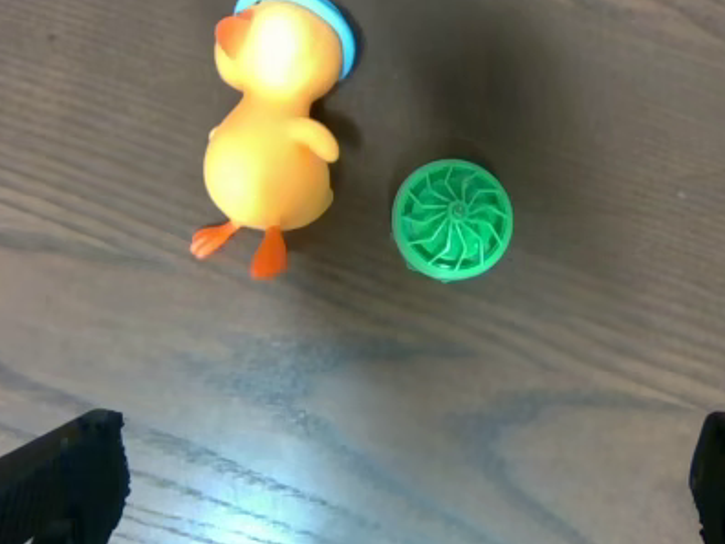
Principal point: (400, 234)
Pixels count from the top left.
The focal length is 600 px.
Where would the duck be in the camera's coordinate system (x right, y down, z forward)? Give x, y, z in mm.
[-46, -76, 236]
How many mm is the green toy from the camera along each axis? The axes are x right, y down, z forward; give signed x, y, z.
[21, -13, 249]
